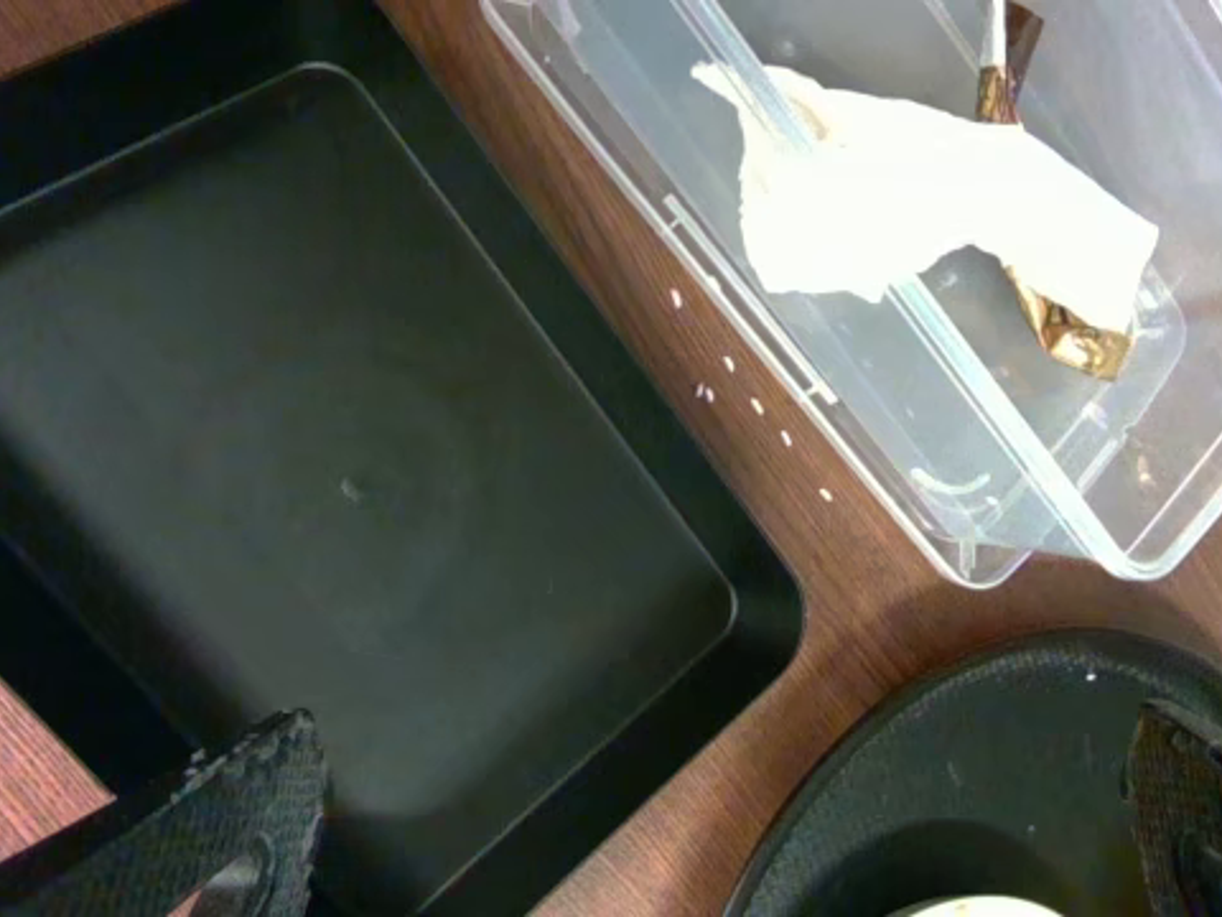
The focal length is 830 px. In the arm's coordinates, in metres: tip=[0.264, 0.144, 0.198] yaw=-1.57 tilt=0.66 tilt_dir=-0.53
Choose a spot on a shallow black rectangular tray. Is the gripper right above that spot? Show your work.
Shallow black rectangular tray: at (319, 485)
Spot straight below the gripper: (511, 611)
Gap right in the picture ≈ -0.063 m
Gap up in the picture ≈ 0.043 m
Picture right, in the arm's axes = (cos(yaw), sin(yaw)) = (cos(-1.57), sin(-1.57)) = (0.001, -1.000)
Picture up, in the arm's axes = (-sin(yaw), cos(yaw)) = (1.000, 0.001)
Move = gap right · picture right + gap up · picture up = -0.063 · (0.001, -1.000) + 0.043 · (1.000, 0.001) = (0.043, 0.063) m
Goal = tip + move = (0.264, 0.144) + (0.043, 0.063) = (0.307, 0.207) m
Length of the move = √(0.043² + 0.063²) = 0.076 m
Lined up (within 0.02 m)? 0.076 ≥ 0.02, so no
